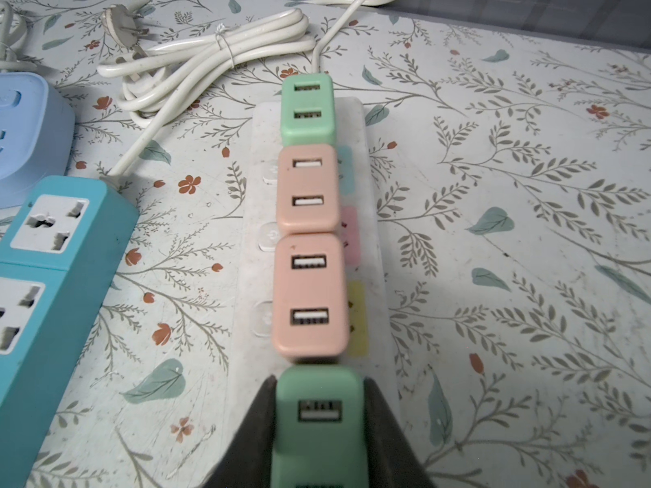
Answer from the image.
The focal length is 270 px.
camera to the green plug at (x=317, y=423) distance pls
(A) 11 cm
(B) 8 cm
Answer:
(B)
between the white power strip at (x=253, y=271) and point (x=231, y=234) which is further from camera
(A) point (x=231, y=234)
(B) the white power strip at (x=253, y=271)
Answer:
(A)
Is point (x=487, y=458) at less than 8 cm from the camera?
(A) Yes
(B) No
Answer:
(B)
